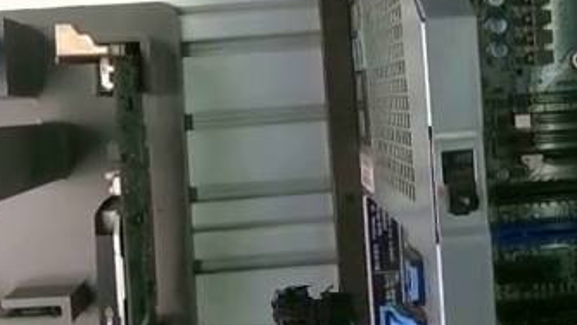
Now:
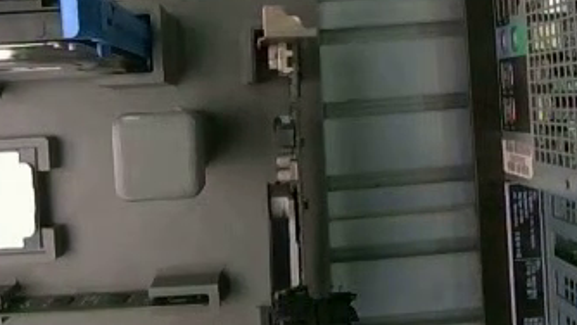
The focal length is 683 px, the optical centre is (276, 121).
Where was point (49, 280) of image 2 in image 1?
out of view
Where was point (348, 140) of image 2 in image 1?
[213, 151]
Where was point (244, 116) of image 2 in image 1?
[97, 128]
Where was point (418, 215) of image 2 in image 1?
[281, 227]
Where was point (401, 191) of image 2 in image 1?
[264, 202]
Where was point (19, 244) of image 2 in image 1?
out of view
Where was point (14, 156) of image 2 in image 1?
out of view
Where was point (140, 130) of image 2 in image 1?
out of view
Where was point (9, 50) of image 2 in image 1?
out of view
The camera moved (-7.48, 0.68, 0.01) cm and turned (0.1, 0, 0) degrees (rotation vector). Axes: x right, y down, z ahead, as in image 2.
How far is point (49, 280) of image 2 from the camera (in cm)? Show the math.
Same point in image 1: out of view, so can't triangulate
Depth by eye: about 36.4 cm
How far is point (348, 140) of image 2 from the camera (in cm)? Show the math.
Same point in image 1: (213, 151)
Lens distortion: small
With the camera's turn undone = (213, 151) rotated by (-0.1, 0, 0) degrees = (213, 152)
Disparity in x = 213 - 348 = -135 px
Pixels from centre = 213 - 276 = -63 px
Depth = (focal length * move right - pixels from centre * move ahead) / disparity = (683 * (-7.48) - (-63) * 0.01) / (-135) = (-5108.84 - (-0.63)) / (-135) = -5108.21 / (-135) = 37.8 cm
